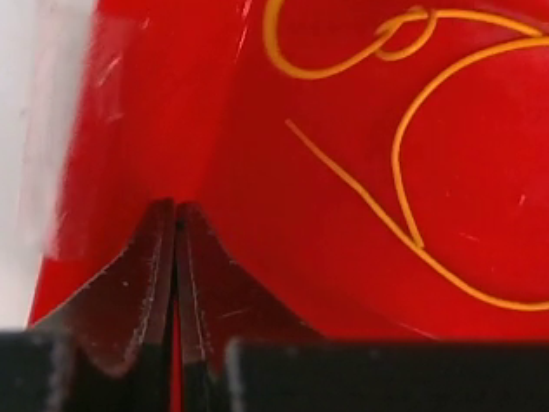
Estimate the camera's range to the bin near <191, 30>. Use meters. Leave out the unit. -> 0.169
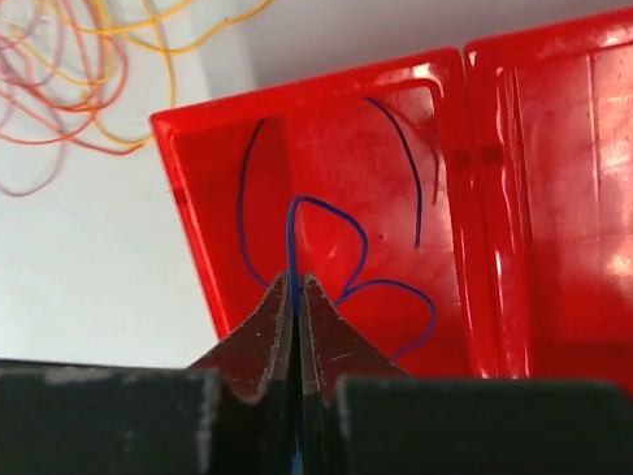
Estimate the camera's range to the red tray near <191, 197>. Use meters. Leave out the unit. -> 0.207
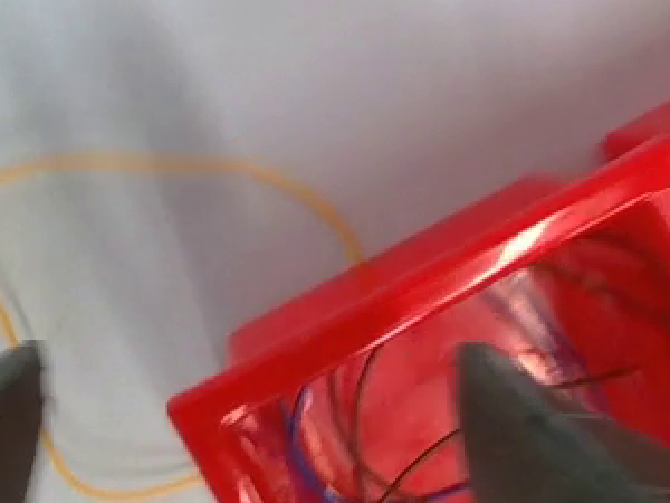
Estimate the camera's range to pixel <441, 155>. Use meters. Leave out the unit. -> 0.259
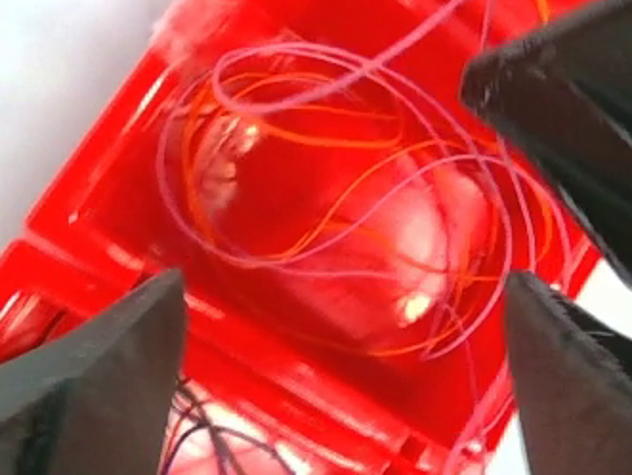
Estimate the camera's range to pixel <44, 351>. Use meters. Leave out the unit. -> 0.104
